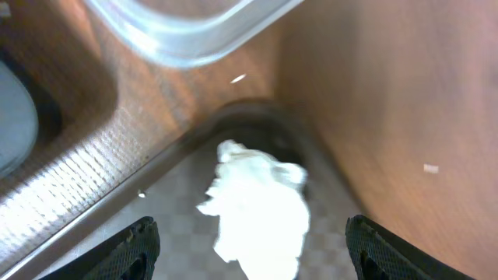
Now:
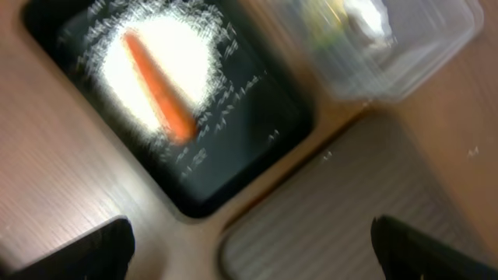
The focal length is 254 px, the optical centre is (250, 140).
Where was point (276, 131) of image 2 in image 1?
out of view
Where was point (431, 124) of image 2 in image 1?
[361, 127]
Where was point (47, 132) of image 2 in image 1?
out of view
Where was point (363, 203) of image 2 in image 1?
out of view
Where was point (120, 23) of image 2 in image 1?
out of view
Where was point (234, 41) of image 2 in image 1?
out of view
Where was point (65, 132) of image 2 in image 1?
out of view
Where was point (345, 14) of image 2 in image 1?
out of view
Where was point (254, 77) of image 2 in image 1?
out of view
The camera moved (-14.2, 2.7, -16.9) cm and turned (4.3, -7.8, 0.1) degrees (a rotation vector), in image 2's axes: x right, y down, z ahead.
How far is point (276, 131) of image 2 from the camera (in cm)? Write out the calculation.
Same point in image 1: out of view, so can't triangulate
Depth ≈ 31.2 cm
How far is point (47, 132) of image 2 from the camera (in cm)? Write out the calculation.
Same point in image 1: out of view, so can't triangulate
Depth ≈ 27.6 cm
